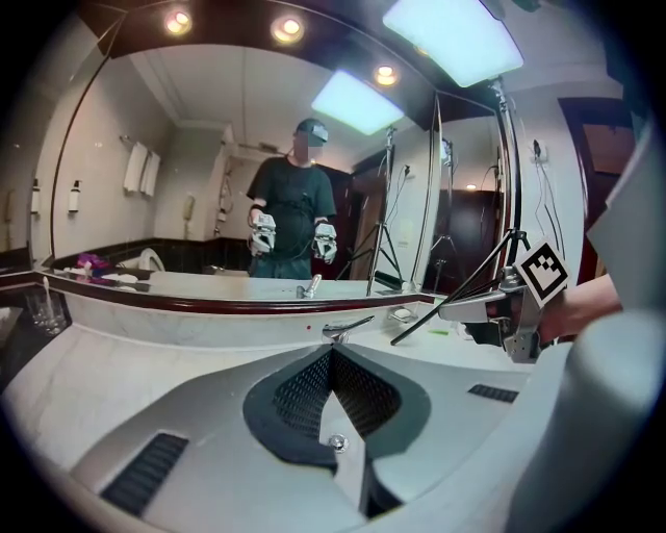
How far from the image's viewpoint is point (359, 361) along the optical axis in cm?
8.2

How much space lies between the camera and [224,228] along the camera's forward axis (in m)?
1.827

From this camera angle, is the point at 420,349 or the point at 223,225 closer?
the point at 420,349

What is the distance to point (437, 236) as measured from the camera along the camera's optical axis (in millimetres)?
812

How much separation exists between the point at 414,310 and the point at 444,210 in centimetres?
62.8

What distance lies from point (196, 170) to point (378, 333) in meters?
2.019

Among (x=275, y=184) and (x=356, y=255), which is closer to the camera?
(x=275, y=184)

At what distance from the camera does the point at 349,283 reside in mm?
1036

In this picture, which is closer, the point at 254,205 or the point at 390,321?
the point at 390,321

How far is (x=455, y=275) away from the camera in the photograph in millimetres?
732

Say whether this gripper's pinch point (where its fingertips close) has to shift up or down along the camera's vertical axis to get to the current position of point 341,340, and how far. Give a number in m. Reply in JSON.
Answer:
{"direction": "down", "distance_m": 0.111}

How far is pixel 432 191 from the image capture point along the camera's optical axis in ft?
2.752

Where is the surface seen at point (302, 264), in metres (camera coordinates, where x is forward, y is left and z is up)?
(0.972, 0.175, -0.006)

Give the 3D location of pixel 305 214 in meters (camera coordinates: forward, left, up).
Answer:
(0.905, 0.147, 0.293)

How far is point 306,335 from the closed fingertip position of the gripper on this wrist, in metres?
0.333

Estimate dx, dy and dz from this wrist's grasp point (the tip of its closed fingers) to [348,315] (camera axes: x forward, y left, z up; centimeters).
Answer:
(33.8, -4.5, -10.1)

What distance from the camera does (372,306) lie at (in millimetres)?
482

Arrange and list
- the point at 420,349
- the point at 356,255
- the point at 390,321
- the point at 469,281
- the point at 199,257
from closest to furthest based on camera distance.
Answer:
1. the point at 469,281
2. the point at 420,349
3. the point at 390,321
4. the point at 356,255
5. the point at 199,257

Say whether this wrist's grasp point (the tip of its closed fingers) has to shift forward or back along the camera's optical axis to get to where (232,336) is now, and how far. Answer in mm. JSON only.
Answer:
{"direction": "forward", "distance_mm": 206}

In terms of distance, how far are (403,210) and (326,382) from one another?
1160mm

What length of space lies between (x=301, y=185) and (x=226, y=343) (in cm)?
85.2

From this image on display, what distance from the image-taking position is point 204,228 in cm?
134.1

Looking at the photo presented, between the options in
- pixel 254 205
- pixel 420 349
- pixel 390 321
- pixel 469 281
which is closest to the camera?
pixel 469 281

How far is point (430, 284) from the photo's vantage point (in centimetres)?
83.7

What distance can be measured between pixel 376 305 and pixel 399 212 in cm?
82.8

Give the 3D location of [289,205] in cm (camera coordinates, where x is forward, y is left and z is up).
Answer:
(85.6, 23.2, 33.7)

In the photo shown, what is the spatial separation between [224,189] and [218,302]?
207.8cm
